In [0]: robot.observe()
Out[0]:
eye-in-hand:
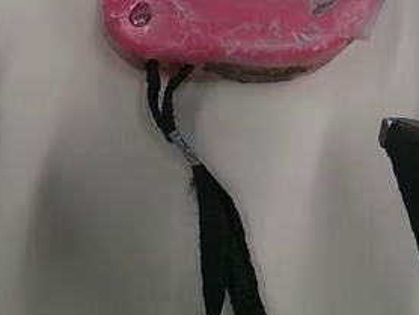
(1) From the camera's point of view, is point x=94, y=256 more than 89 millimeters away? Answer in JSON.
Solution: {"result": true}
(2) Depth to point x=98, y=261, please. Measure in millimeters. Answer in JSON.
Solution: {"result_mm": 116}
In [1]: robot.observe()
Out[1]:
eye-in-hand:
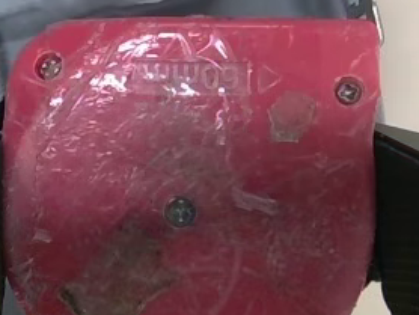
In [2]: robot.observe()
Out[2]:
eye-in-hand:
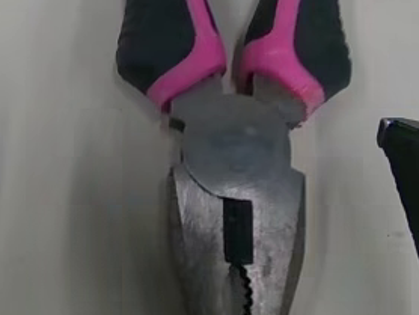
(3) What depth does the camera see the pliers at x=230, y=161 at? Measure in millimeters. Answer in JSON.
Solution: {"result_mm": 118}
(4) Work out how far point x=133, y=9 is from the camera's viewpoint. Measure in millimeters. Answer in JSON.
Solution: {"result_mm": 124}
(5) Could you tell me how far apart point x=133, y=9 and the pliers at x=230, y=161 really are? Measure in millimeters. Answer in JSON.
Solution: {"result_mm": 39}
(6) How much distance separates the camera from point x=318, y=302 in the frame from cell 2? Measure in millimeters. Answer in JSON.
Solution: {"result_mm": 124}
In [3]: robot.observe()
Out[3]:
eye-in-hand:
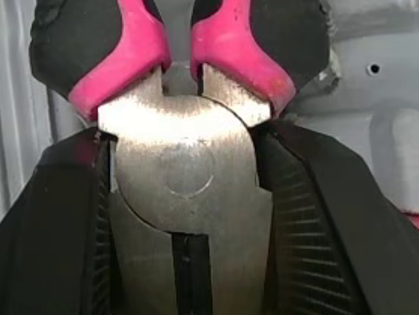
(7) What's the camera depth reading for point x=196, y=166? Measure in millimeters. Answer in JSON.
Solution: {"result_mm": 86}
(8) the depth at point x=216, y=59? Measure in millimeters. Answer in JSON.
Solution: {"result_mm": 89}
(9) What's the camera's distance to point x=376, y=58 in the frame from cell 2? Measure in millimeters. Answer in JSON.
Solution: {"result_mm": 138}
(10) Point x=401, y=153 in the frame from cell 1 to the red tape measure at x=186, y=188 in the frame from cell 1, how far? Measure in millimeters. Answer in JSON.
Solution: {"result_mm": 31}
